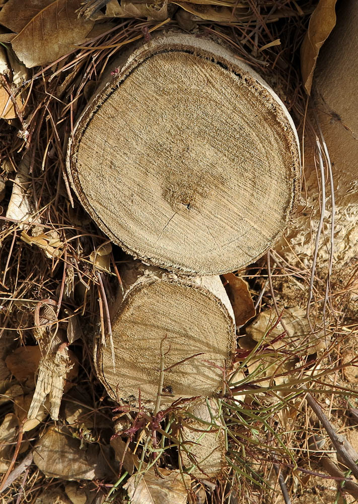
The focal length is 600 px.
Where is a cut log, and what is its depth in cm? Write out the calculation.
Location: (186, 158)
Opposite edges: (123, 55), (252, 261)
Apparent size = √((252 − 123)² + (261 − 55)²) = 243 px
Actual size ≈ 16.4 cm
Depth = focal length × actual size / apparent size = 600 × 16.4 / 243 = 40.5 cm
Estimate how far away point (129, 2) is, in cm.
39.4
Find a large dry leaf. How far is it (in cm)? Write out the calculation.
Location: (68, 456)
Opposite edges: (37, 445), (105, 470)
Apparent size = √((105 − 37)² + (470 − 445)²) = 72 px
Actual size ≈ 6.2 cm
Depth = focal length × actual size / apparent size = 600 × 6.2 / 72 = 51.7 cm
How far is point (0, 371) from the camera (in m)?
0.54
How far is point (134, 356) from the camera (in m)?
0.45
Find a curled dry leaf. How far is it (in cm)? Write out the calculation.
Location: (280, 342)
Opposite edges: (247, 368), (308, 322)
Apparent size = √((308 − 247)² + (368 − 322)²) = 76 px
Actual size ≈ 6.4 cm
Depth = focal length × actual size / apparent size = 600 × 6.4 / 76 = 50.5 cm
